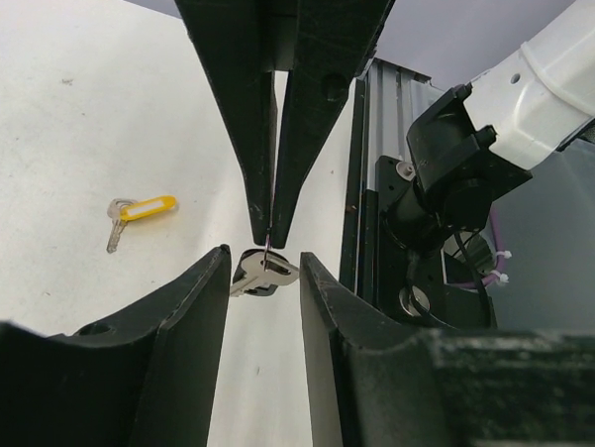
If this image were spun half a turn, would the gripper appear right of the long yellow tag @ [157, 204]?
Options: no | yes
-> no
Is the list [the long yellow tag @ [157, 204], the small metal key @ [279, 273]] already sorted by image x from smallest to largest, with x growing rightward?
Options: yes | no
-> yes
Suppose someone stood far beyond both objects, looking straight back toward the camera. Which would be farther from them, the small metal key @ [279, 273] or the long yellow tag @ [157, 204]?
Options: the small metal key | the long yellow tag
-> the small metal key
